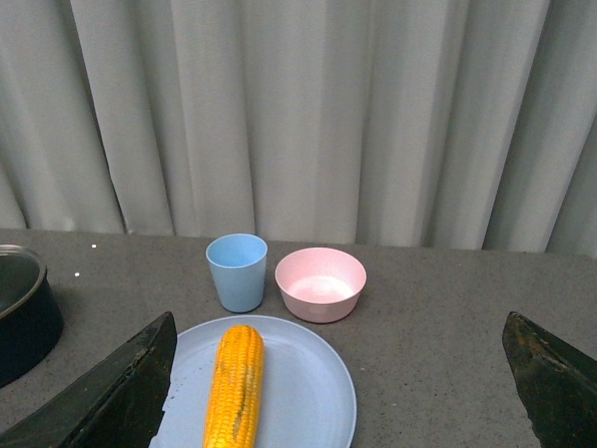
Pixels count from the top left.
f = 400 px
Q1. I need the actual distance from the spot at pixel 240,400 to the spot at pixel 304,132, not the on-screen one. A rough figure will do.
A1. Around 374 mm, point to point.

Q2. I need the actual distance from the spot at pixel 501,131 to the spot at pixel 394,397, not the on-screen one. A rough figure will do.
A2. Around 398 mm, point to point.

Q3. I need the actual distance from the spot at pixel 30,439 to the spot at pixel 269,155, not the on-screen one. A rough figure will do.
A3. Around 571 mm, point to point.

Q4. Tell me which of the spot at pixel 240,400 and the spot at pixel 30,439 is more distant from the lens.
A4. Farther: the spot at pixel 240,400

